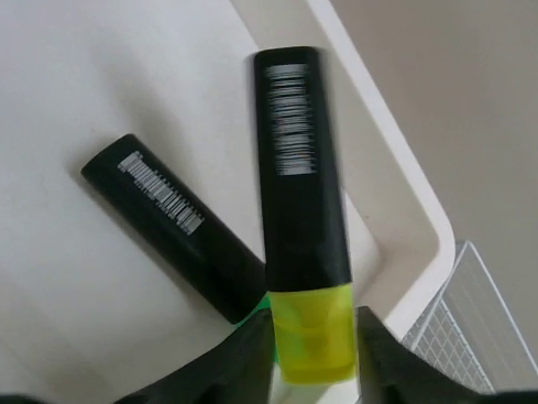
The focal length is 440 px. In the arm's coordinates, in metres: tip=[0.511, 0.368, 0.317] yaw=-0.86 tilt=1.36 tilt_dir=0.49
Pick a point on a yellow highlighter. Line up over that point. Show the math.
Yellow highlighter: pixel (309, 277)
Going straight down, the gripper lands at: (314, 315)
Gap right in the picture ≈ -0.016 m
Gap up in the picture ≈ 0.006 m
Picture right, in the arm's axes = (cos(yaw), sin(yaw)) = (cos(-0.86), sin(-0.86)) = (0.652, -0.758)
Picture up, in the arm's axes = (-sin(yaw), cos(yaw)) = (0.758, 0.652)
Move = gap right × picture right + gap up × picture up = -0.016 × (0.652, -0.758) + 0.006 × (0.758, 0.652) = (-0.006, 0.016) m
New position = tip + move = (0.511, 0.368) + (-0.006, 0.016) = (0.505, 0.384) m
Length of the move = √((-0.006)² + 0.016²) = 0.017 m
Lined up before the move (within 0.02 m)? 0.017 < 0.02, so yes
